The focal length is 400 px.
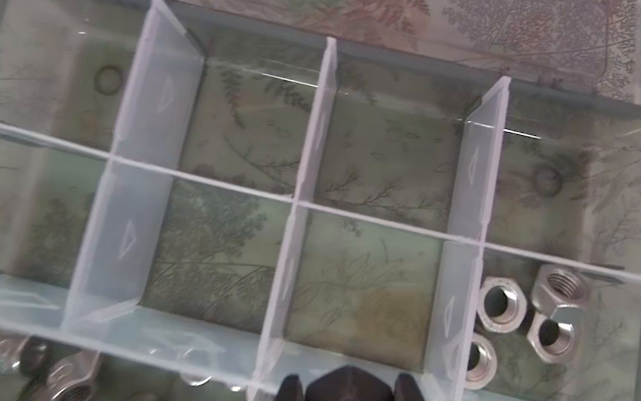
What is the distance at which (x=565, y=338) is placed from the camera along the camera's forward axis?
18.9 cm

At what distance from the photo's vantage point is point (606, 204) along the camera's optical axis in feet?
0.625

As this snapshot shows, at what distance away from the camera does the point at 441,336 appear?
0.180 meters

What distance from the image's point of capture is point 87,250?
161 mm

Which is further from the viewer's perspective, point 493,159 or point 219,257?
point 219,257

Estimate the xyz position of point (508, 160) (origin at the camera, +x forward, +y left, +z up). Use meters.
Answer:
(0.207, -0.101, 0.020)

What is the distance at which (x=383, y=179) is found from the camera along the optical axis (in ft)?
0.690

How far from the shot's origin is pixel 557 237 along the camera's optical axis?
0.203 m

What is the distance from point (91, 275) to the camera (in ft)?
0.547

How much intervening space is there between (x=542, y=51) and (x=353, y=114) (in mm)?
111

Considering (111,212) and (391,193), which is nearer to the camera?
(111,212)

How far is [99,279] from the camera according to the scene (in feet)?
0.569

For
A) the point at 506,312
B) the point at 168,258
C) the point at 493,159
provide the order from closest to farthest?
1. the point at 493,159
2. the point at 506,312
3. the point at 168,258

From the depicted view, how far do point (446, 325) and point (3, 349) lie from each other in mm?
203

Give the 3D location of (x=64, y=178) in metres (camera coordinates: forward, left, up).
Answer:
(0.226, 0.135, 0.012)

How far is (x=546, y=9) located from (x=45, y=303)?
0.286 metres

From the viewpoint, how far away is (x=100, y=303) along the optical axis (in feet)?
0.582

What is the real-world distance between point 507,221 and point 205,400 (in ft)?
0.574

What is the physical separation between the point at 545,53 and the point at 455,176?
8.4 cm

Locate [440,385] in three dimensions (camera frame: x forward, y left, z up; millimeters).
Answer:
(167, -50, -71)

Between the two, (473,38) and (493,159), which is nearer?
(493,159)

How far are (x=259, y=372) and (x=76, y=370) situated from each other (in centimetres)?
10.0

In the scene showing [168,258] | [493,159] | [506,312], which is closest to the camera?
[493,159]
